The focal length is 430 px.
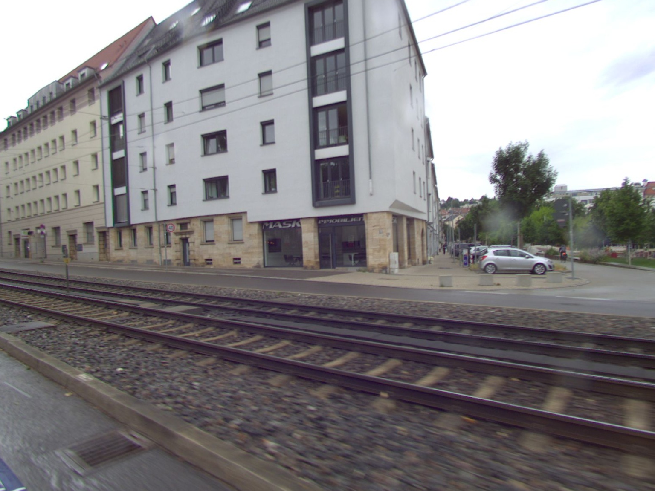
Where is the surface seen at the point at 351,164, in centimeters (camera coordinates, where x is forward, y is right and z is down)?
(2443, 136, -451)

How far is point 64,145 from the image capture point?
43461 mm

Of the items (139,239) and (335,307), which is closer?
(335,307)

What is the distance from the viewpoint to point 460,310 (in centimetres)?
998

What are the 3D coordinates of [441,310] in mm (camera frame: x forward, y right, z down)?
(10218, 2719, 1498)

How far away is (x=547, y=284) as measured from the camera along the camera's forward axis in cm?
1773

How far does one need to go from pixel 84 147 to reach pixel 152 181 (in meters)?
13.0

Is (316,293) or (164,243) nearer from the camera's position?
(316,293)

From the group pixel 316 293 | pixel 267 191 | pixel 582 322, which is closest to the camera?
pixel 582 322

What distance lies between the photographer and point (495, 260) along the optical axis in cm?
2402

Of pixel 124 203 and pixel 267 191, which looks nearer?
pixel 267 191

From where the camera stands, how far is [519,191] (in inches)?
1019

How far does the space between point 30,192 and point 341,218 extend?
143 feet

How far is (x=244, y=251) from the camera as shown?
2845 centimetres

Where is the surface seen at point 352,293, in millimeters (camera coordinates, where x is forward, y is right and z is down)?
(14612, 867, 1603)

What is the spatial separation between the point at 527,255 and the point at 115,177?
3335 cm

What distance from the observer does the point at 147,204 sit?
35017mm

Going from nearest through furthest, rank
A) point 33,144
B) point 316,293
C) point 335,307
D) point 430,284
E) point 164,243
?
point 335,307 < point 316,293 < point 430,284 < point 164,243 < point 33,144

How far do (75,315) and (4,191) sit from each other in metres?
59.4

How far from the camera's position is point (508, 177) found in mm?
26905

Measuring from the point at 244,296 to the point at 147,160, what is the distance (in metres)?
24.4

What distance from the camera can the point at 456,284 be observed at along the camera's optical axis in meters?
18.2

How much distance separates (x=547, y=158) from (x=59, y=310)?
26448 millimetres
